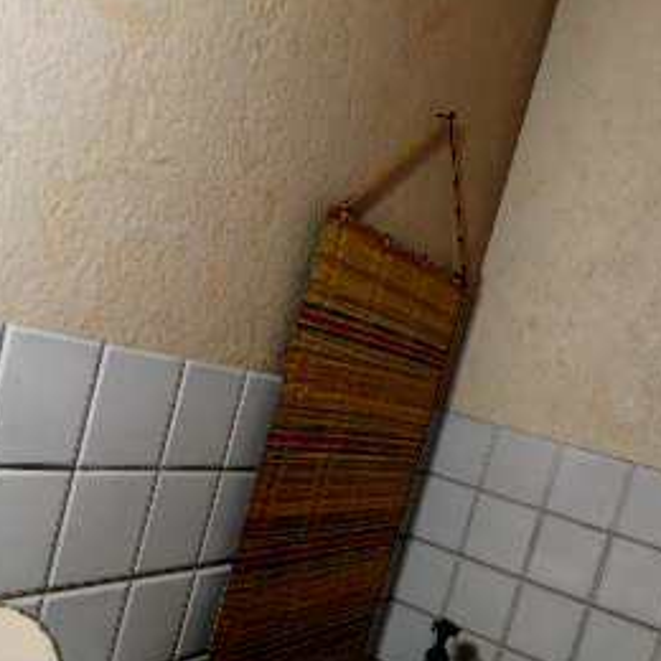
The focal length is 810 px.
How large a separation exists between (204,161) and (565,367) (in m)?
1.25

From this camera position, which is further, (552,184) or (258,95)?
(552,184)

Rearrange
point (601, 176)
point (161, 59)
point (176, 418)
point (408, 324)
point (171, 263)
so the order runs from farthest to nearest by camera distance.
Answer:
point (601, 176)
point (408, 324)
point (176, 418)
point (171, 263)
point (161, 59)

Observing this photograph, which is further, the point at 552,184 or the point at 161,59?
the point at 552,184

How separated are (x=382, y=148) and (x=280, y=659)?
3.60 ft

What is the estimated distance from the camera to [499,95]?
212cm

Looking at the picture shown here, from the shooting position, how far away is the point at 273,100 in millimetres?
1341

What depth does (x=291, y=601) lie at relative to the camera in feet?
5.57

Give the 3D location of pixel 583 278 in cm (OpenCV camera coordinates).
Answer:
(63, -12, 216)

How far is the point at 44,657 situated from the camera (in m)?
0.70

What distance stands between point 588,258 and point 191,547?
1305 mm

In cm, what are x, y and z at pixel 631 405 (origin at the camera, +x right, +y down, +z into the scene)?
(73, 20, 205)

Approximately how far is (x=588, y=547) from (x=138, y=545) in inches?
48.9

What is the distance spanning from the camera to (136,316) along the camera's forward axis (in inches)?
45.8

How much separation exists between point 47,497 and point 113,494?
0.13 meters

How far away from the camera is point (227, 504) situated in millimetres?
1465

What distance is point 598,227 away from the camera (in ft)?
7.10

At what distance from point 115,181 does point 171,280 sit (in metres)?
0.19

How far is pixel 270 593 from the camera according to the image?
1614 millimetres

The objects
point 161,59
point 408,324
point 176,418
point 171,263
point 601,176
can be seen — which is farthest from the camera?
point 601,176

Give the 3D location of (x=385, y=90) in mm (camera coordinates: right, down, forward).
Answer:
(96, -449, 1637)

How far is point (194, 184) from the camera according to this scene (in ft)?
3.99
